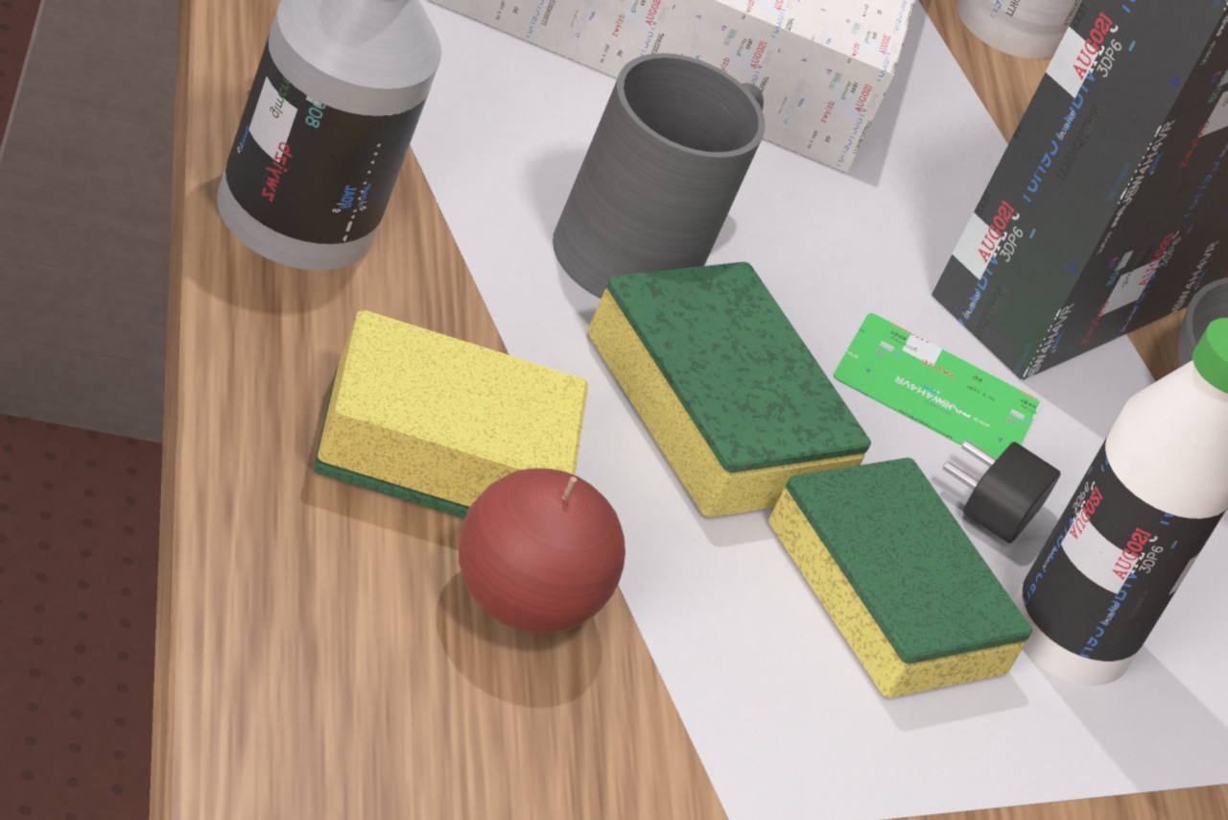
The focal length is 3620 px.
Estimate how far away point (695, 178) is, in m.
1.50
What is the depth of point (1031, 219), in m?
1.57
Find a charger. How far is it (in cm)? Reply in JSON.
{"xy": [1006, 489], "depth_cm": 150.8}
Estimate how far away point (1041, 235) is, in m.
1.57
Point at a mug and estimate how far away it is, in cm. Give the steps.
Pixel: (655, 179)
Opposite edges: (620, 275), (708, 63)
Span in pixels = sqrt((708 - 620)^2 + (275 - 63)^2) = 230 px
Actual span: about 9.8 cm
Distance = focal length * actual span / span in pixels = 3620 * 9.8 / 230 = 154.2 cm
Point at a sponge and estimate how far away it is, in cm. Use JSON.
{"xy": [723, 383], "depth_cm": 148.3}
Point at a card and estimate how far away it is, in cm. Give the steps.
Pixel: (935, 387)
Opposite edges: (850, 344), (1025, 435)
Span in pixels = sqrt((1025 - 850)^2 + (435 - 344)^2) = 197 px
Actual span: about 8.6 cm
Distance = focal length * actual span / span in pixels = 3620 * 8.6 / 197 = 158.0 cm
